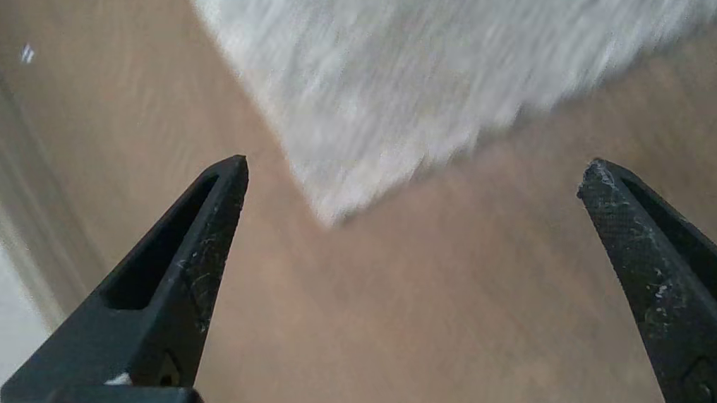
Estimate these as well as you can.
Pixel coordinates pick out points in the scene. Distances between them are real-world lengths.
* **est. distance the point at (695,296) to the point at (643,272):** 1.6 centimetres.
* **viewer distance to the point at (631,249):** 9.2 centimetres.
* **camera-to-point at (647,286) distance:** 8.7 centimetres.
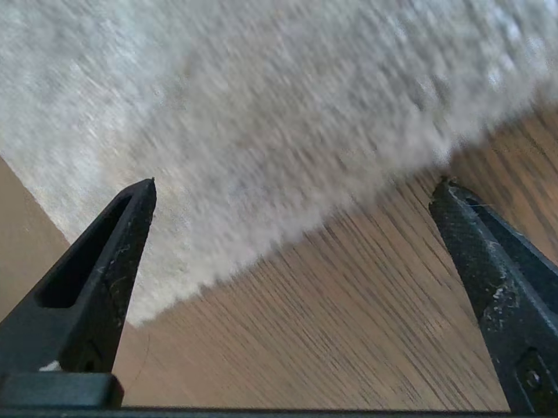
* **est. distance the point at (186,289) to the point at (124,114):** 10.5 centimetres.
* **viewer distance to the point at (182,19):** 14.9 centimetres.
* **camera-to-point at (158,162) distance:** 18.9 centimetres.
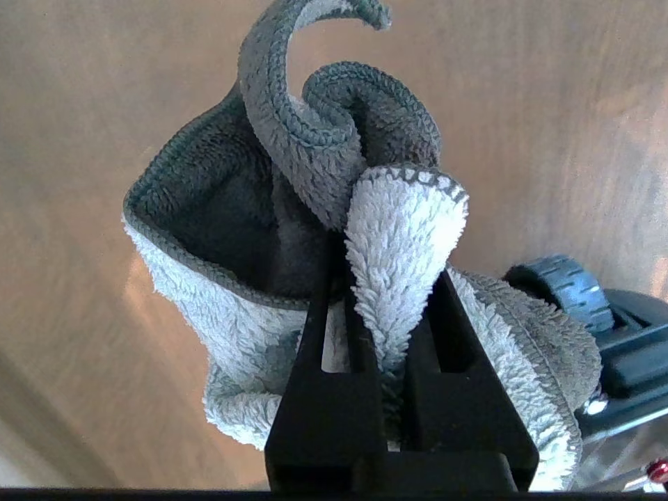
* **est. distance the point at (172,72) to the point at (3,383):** 39.3 centimetres.
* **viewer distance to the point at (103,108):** 36.8 centimetres.
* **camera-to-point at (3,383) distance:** 49.3 centimetres.
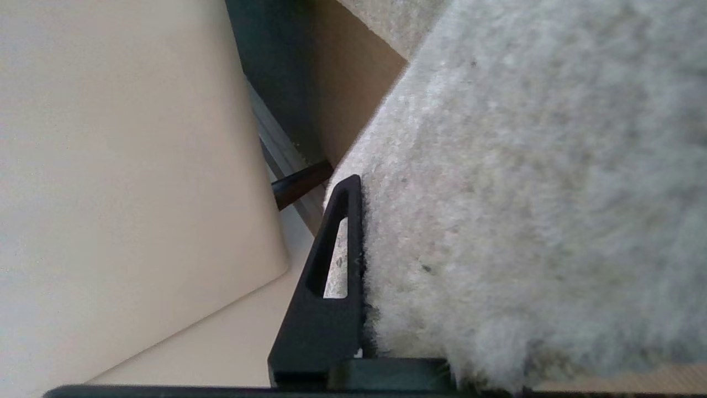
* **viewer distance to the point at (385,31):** 36.4 centimetres.
